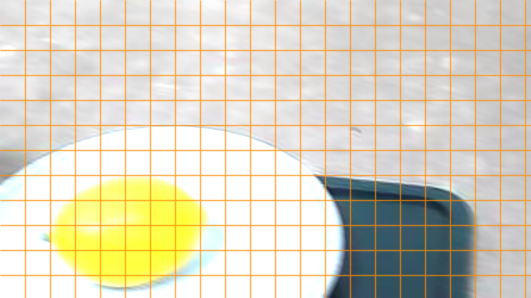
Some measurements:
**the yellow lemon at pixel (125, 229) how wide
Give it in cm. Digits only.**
6.5

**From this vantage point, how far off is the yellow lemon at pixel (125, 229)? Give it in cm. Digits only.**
36.3

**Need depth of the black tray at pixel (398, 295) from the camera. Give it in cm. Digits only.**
38.9

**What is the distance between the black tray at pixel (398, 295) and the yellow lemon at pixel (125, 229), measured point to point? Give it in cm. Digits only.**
14.3

